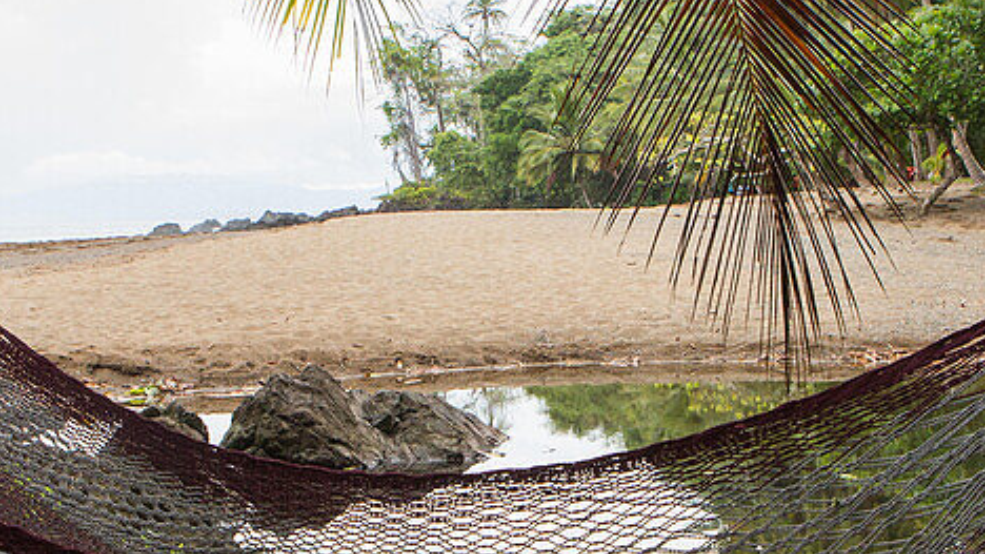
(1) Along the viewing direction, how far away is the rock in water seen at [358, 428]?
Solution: 4.98 m
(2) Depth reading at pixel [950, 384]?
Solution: 2.20 m
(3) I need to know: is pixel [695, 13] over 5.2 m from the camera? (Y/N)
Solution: N
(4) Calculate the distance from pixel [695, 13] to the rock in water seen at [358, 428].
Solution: 3.01 m
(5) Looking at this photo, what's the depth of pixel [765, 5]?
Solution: 2.08 m
